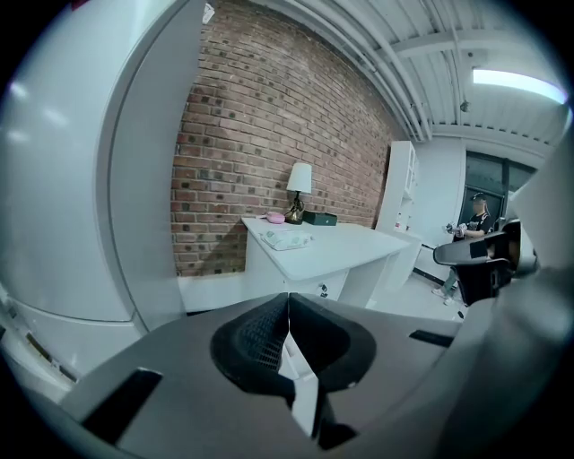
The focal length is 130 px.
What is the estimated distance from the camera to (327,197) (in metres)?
1.21

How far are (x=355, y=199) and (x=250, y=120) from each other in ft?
4.27

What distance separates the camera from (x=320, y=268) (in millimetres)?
390

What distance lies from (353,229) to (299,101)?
1147 mm

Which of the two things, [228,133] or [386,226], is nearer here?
[228,133]

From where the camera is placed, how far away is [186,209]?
67.3 cm

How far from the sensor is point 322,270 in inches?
15.09

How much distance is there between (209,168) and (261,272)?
2.073 ft

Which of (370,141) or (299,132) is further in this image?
(370,141)

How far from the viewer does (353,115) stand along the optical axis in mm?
1096

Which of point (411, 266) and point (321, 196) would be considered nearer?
point (321, 196)

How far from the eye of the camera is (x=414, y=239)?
53.42 inches

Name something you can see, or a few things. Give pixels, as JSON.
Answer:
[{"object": "person", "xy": [473, 223]}]

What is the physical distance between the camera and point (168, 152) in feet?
1.40

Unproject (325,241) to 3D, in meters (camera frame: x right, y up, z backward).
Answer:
(0.187, -0.073, -0.661)

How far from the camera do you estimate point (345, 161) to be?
1.21 metres

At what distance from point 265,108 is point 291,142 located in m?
0.29

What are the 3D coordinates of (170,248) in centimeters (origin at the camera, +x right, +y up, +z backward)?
(-60.8, -11.4, -58.2)
